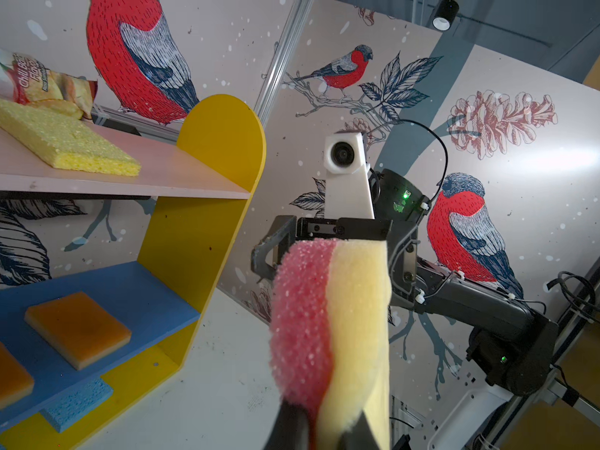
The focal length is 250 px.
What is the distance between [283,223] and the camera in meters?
0.230

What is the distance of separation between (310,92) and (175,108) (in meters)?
0.390

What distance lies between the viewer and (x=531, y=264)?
2.014 ft

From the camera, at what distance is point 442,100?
0.646 meters

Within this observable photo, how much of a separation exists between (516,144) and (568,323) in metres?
0.426

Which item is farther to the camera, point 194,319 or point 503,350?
point 194,319

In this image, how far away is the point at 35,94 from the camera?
1.081 feet

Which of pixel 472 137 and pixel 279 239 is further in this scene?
pixel 472 137

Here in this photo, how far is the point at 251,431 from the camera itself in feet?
1.738

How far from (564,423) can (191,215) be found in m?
1.016

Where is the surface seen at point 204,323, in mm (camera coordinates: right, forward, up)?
(-262, 728, -255)

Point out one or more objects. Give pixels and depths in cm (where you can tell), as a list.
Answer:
- blue sponge [76,405]: 43.2 cm
- pink underside [301,319]

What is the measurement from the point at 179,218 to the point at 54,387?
0.296 m

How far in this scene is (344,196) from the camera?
0.800 ft

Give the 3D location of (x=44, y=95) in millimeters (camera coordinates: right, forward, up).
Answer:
(-318, 337, 152)

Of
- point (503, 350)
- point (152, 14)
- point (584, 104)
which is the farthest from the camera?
point (584, 104)

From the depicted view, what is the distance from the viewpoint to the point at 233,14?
0.626 m

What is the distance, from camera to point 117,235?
0.655 metres
